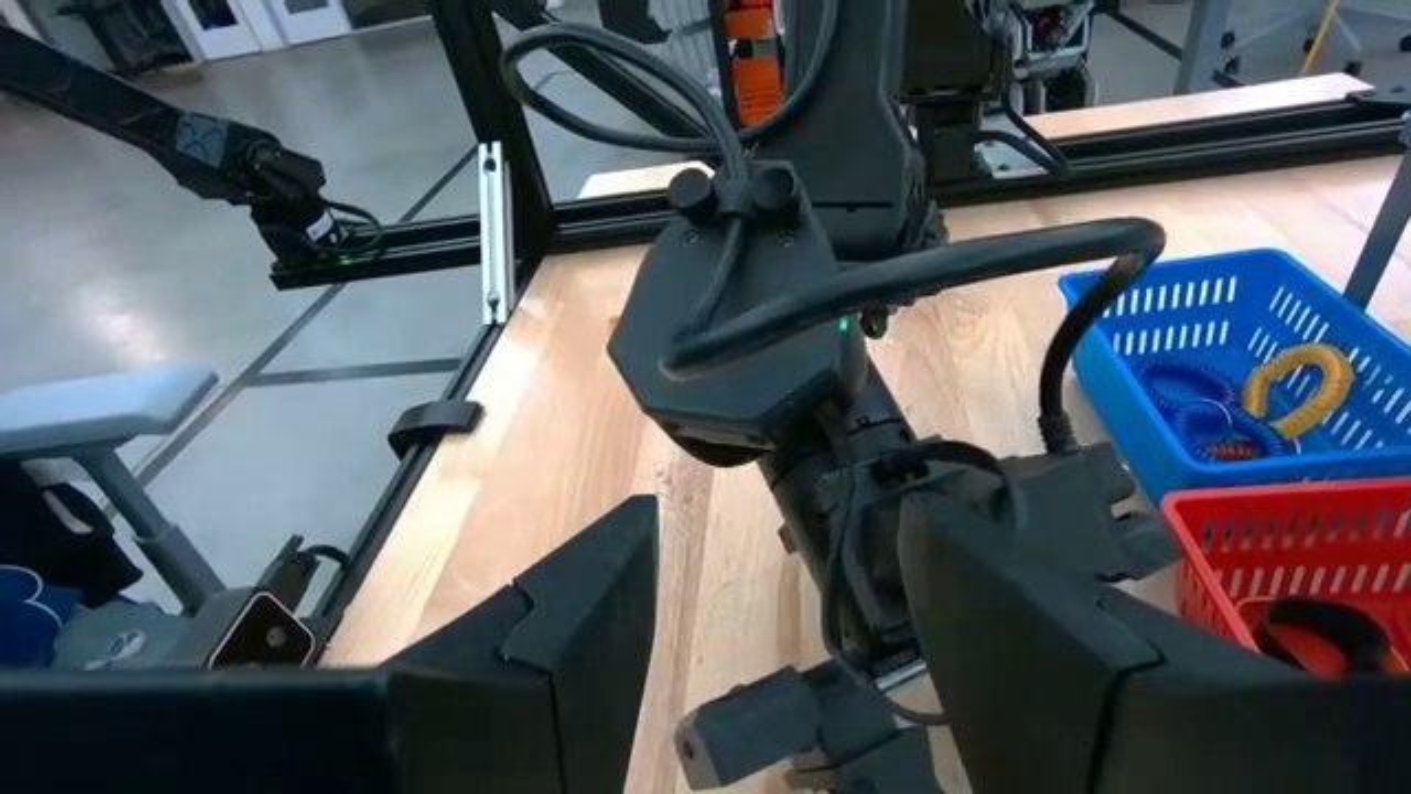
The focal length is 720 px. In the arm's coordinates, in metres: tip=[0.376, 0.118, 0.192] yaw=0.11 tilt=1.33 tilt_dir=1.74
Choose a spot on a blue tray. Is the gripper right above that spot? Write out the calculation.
Blue tray: at (1218, 309)
Spot straight below the gripper: below the picture
Error right in the picture: about 0.240 m
Error up in the picture: about 0.270 m
Picture right, in the arm's axes = (cos(yaw), sin(yaw)) = (cos(0.11), sin(0.11)) = (0.994, 0.110)
Picture up, in the arm's axes = (-sin(yaw), cos(yaw)) = (-0.110, 0.994)
Move = error right * picture right + error up * picture up = 0.240 * (0.994, 0.110) + 0.270 * (-0.110, 0.994) = (0.209, 0.295) m
Target = tip + move = (0.376, 0.118) + (0.209, 0.295) = (0.585, 0.413) m
Distance to move = sqrt(0.209^2 + 0.295^2) = 0.362 m
Lined up (within 0.02 m)? 0.362 >= 0.02, so no
